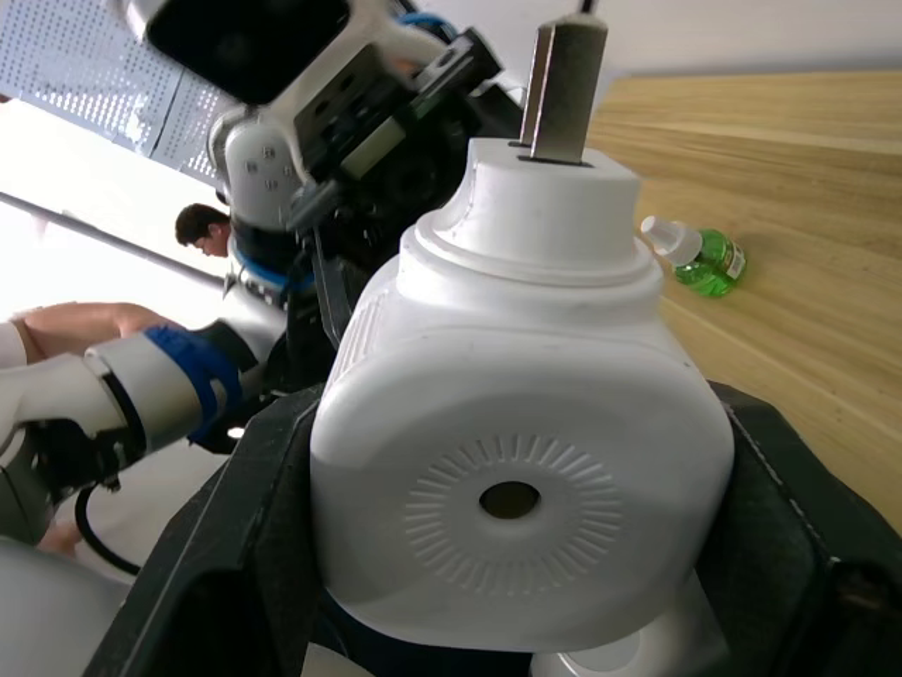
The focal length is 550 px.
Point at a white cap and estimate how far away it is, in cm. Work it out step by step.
Location: (678, 243)
Edges: (641, 227), (697, 254)
Size in the image = √((697 - 641)² + (254 - 227)²) = 62 px
Physical size ≈ 4.6 cm
Depth = focal length × physical size / size in the image = 550 × 4.6 / 62 = 40.8 cm
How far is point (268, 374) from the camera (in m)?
0.315
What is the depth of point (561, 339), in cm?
6.6
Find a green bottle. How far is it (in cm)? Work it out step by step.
Location: (706, 260)
Edges: (675, 276), (703, 230)
Size in the image = √((703 - 675)² + (276 - 230)²) = 54 px
Physical size ≈ 4.0 cm
Depth = focal length × physical size / size in the image = 550 × 4.0 / 54 = 40.7 cm
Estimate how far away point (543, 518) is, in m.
0.076
